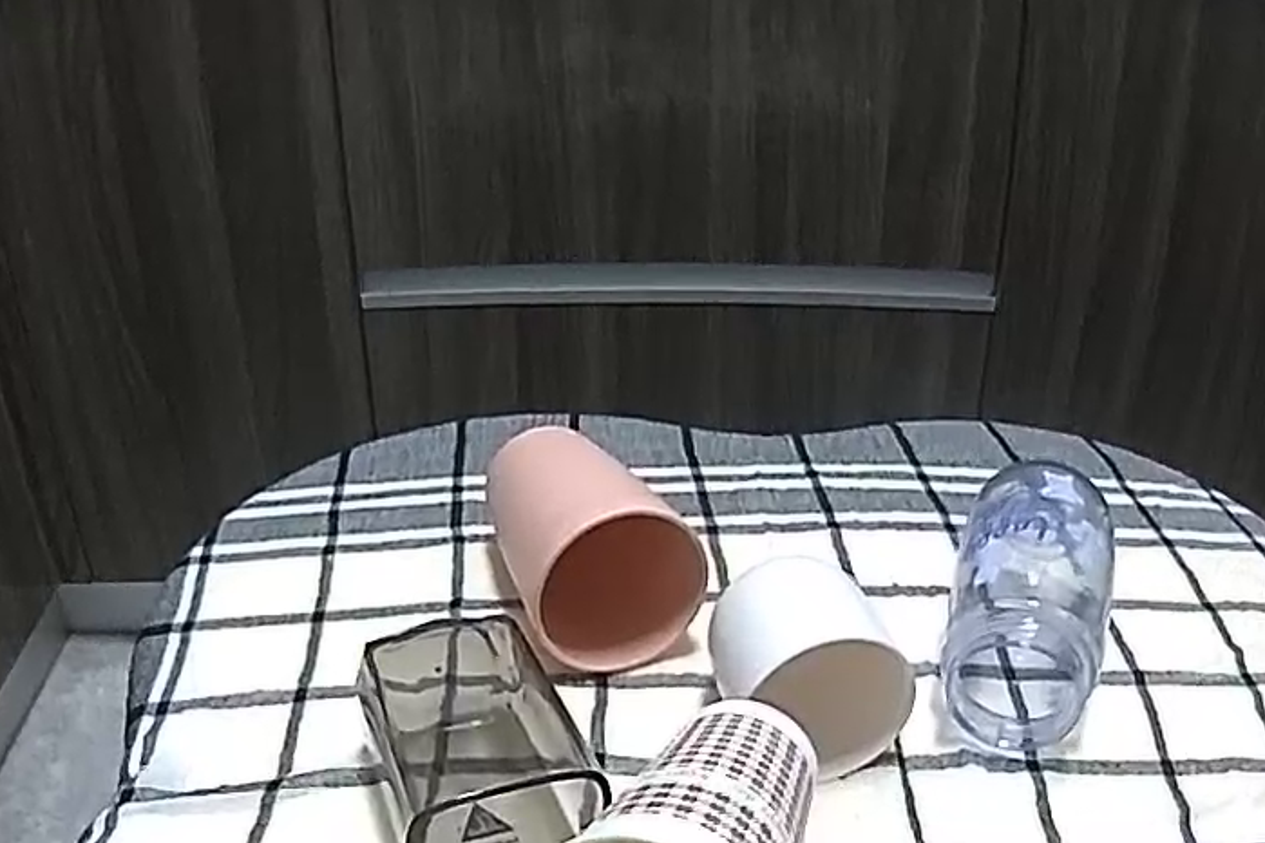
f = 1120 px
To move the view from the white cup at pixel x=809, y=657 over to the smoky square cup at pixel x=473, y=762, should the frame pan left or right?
Left

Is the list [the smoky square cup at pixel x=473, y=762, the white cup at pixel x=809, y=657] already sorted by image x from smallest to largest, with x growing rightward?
Yes

